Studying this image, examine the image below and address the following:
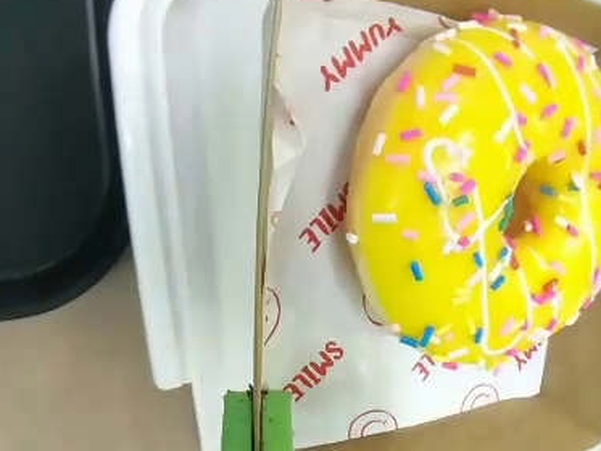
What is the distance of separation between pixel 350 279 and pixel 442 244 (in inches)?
1.51

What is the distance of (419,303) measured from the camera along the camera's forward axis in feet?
0.391

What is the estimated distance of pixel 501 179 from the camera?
11.5 cm

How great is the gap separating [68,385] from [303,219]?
0.535 ft

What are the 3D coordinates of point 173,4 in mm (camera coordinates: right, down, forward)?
(-45, -80, 196)

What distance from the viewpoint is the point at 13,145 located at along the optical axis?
0.210 m

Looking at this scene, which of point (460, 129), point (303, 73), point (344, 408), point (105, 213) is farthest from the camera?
point (105, 213)

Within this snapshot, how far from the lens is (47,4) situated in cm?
20.0

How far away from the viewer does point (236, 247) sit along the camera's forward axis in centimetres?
24.2

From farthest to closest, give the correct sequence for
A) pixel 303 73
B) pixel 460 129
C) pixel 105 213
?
pixel 105 213 → pixel 303 73 → pixel 460 129

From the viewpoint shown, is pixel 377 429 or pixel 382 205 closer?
pixel 382 205

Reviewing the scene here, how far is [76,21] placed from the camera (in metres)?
0.206

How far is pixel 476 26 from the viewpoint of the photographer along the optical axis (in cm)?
11.8

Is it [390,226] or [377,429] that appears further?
[377,429]

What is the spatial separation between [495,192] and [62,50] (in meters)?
0.172

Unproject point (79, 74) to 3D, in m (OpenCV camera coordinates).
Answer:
(-0.086, -0.059, 0.211)

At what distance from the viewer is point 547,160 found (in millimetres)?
125

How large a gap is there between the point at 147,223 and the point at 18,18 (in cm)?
9.6

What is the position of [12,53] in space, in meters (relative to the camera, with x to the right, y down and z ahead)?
(-0.112, -0.068, 0.201)

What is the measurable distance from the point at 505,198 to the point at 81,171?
16.6cm

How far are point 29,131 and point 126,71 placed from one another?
0.167ft

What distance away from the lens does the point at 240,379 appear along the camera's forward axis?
25.7 centimetres

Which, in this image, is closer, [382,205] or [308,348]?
[382,205]
